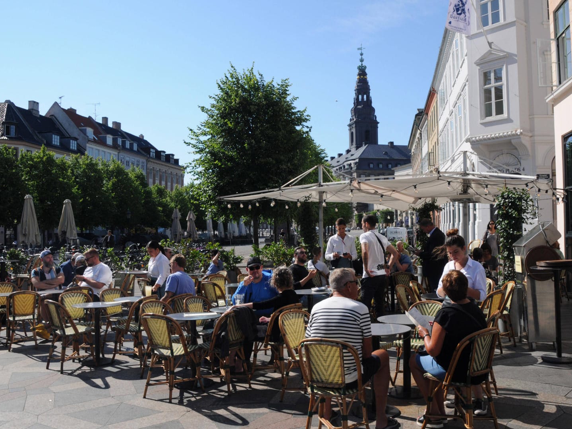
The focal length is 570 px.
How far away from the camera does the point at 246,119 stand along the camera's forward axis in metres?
21.3

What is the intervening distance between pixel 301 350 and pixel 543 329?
4.23 m

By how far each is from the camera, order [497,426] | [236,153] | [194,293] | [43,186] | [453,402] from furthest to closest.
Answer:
[43,186] → [236,153] → [194,293] → [453,402] → [497,426]

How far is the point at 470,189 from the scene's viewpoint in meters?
11.7

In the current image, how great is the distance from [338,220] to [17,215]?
34629 millimetres

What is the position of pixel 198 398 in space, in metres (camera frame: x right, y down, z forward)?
(-0.94, 1.97, 6.12)

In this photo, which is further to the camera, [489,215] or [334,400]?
[489,215]

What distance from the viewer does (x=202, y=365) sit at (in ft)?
24.2

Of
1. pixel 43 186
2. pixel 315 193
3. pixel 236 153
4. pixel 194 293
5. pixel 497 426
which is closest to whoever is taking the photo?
pixel 497 426

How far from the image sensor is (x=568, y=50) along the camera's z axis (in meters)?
13.6

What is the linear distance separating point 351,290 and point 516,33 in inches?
780

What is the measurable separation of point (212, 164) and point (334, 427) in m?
17.6

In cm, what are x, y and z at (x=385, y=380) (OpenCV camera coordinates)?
(84, 141, 477)

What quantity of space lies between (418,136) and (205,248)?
60.4 meters

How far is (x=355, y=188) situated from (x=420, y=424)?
683 centimetres

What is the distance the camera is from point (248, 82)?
2154cm

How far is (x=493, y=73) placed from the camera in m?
22.0

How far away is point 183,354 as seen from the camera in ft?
20.5

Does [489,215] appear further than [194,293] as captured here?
Yes

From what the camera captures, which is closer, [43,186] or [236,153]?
[236,153]

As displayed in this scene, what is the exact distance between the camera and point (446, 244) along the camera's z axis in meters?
6.34

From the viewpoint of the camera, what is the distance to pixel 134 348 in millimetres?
8191

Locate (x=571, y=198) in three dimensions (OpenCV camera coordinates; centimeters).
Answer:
(713, -41, 1373)
